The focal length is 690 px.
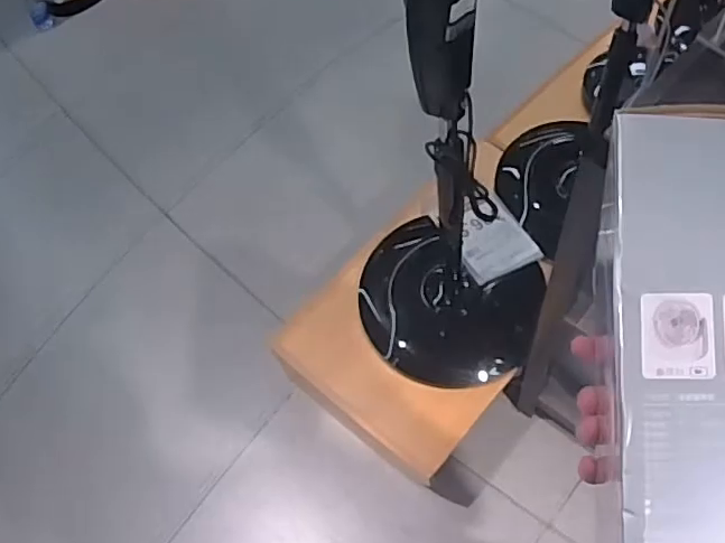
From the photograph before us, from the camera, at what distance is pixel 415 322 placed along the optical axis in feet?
4.789

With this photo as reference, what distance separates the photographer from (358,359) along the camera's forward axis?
1.296 metres

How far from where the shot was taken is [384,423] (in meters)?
1.229

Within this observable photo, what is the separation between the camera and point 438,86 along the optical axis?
808mm

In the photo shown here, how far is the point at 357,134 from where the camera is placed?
190.8cm

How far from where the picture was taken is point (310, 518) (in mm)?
1345

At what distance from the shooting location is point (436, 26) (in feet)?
2.344

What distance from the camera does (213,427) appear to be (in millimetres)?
1411
